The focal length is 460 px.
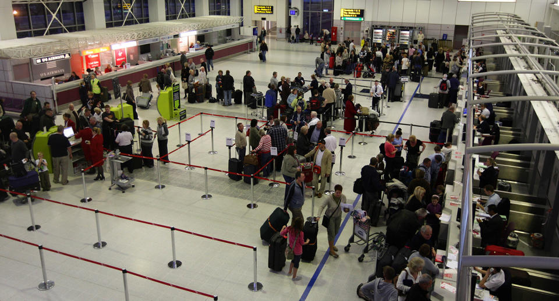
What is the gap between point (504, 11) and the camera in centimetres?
3419

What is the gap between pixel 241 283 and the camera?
8.17m

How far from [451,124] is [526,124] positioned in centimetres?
213

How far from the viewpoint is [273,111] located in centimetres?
1691

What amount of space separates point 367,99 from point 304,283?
14.3 m

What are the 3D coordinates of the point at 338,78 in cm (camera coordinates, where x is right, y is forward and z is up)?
(294, 2334, 363)

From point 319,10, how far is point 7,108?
1180 inches

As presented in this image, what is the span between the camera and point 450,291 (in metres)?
6.82

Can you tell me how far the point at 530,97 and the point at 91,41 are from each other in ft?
63.3

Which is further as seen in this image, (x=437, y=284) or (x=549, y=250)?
(x=549, y=250)

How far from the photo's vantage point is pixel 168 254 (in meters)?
9.02

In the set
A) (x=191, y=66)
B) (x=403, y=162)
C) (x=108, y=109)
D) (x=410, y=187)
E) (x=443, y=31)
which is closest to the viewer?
(x=410, y=187)

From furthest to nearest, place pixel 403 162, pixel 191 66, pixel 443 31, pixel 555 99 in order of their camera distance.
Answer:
pixel 443 31 → pixel 191 66 → pixel 403 162 → pixel 555 99

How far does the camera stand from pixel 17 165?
10.8 meters

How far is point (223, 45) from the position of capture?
31.3 m

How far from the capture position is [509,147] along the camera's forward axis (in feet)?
14.6

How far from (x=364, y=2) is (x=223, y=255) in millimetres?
33303

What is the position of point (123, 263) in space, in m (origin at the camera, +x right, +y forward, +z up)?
(-2.91, 8.70, -2.11)

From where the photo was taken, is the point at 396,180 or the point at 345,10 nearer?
the point at 396,180

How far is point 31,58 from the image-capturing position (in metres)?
18.5

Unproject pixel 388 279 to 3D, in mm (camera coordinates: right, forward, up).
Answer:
(1565, 6664, -1853)

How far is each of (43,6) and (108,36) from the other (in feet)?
12.1

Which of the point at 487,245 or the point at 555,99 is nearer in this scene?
the point at 555,99
